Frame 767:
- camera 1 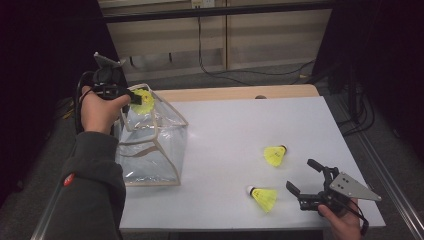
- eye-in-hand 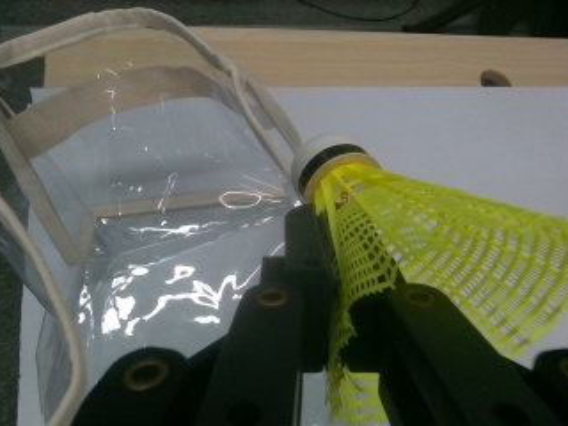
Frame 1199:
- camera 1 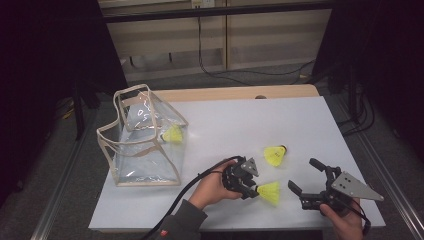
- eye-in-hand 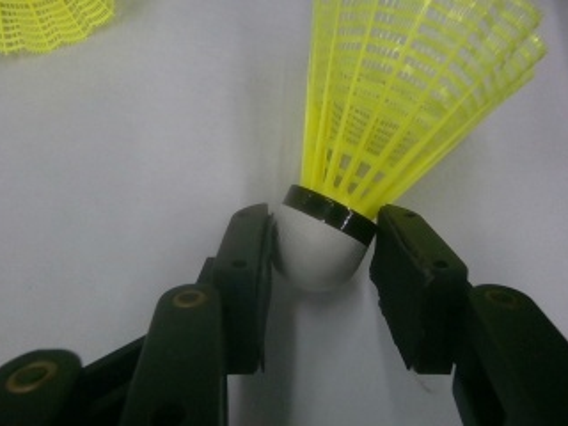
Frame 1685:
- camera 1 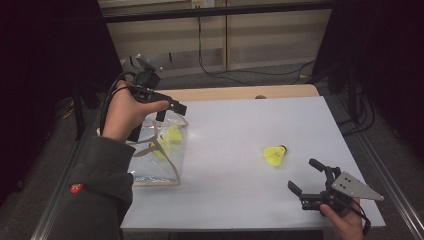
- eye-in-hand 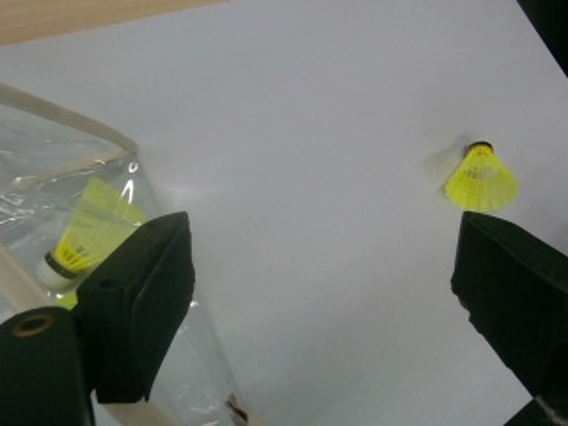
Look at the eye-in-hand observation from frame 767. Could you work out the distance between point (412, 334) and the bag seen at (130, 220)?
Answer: The estimated distance from the bag seen at (130, 220) to point (412, 334) is 0.308m.
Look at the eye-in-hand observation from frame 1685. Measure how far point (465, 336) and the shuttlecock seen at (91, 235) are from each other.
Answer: distance from point (465, 336) to the shuttlecock seen at (91, 235) is roughly 0.345m
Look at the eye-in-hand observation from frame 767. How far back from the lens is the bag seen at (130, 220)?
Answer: The estimated depth of the bag seen at (130, 220) from the camera is 0.330m.
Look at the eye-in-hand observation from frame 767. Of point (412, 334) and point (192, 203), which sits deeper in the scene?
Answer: Between point (412, 334) and point (192, 203), the greater distance from the camera belongs to point (192, 203).
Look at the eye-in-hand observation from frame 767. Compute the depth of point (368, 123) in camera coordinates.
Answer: Judging by eye, point (368, 123) is 0.422m from the camera.
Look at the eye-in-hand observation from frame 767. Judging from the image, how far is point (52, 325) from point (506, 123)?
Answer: Taking depth into account, point (52, 325) and point (506, 123) are 0.519m apart.
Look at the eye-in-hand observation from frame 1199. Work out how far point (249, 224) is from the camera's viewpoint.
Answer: From the lens, point (249, 224) is about 0.089m away.
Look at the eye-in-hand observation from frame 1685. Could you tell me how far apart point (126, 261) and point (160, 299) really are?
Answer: Point (126, 261) and point (160, 299) sit about 0.010m from each other.
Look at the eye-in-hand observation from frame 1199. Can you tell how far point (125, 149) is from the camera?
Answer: In camera coordinates, point (125, 149) has a depth of 0.125m.
